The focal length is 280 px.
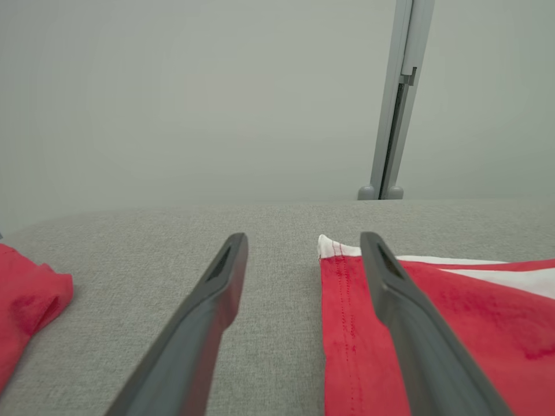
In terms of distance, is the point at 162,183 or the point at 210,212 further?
the point at 162,183

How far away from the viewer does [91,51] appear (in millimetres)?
572

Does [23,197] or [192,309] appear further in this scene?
[23,197]

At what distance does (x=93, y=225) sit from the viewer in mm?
352

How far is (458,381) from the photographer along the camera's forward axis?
0.164 feet

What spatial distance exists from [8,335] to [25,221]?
0.745 metres

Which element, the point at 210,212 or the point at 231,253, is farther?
the point at 210,212

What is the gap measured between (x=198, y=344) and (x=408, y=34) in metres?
0.666

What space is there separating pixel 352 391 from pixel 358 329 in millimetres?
40

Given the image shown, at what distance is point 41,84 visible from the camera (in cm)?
60.2

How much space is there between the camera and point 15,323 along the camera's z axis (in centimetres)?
19.0

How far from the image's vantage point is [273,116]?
0.623 m

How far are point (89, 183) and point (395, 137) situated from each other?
2.380 feet

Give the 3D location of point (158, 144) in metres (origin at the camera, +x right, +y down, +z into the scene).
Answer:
(-0.258, -0.139, 0.659)

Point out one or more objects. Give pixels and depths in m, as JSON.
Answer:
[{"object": "grey post", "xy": [394, 115], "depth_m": 0.630}, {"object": "shorts", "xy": [518, 323], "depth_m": 0.156}]

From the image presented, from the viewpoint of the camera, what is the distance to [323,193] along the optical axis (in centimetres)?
71.1

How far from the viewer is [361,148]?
65.1 cm

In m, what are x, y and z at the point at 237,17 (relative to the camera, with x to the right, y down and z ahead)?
(-0.071, -0.349, 0.538)
